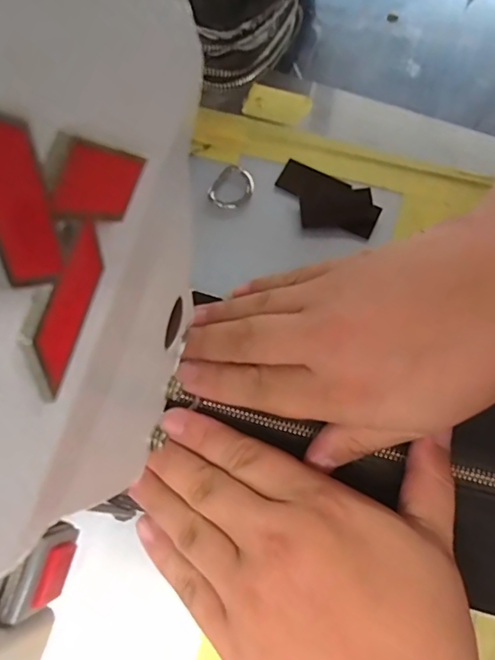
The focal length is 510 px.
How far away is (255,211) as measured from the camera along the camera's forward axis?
0.299m

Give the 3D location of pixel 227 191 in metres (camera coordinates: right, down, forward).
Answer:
(-0.012, -0.082, 0.300)

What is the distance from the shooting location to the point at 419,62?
1.083ft

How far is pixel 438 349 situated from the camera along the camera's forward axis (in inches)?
7.75

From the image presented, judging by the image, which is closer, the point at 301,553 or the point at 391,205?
the point at 301,553

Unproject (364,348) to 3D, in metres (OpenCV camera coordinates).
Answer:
(0.047, 0.007, 0.204)

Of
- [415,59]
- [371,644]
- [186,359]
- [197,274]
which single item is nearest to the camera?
[371,644]

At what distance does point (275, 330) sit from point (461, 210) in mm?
150

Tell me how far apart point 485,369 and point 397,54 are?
241mm

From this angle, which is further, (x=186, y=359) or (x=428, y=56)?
(x=428, y=56)

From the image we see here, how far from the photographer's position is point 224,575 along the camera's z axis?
0.209m

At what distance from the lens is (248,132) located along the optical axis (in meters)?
0.315

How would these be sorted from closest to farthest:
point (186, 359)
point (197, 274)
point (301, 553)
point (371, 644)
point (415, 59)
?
point (371, 644) < point (301, 553) < point (186, 359) < point (197, 274) < point (415, 59)

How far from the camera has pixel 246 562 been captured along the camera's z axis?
20.5cm

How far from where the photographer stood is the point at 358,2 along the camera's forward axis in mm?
352

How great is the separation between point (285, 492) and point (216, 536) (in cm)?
3.6

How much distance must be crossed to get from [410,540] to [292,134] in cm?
23.5

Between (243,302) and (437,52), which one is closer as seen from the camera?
(243,302)

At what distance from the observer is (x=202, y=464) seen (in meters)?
0.236

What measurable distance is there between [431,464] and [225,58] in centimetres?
26.2

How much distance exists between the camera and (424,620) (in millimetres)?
184

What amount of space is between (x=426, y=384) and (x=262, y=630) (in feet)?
0.373

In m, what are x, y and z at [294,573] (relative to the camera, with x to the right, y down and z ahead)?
(0.018, 0.094, 0.195)
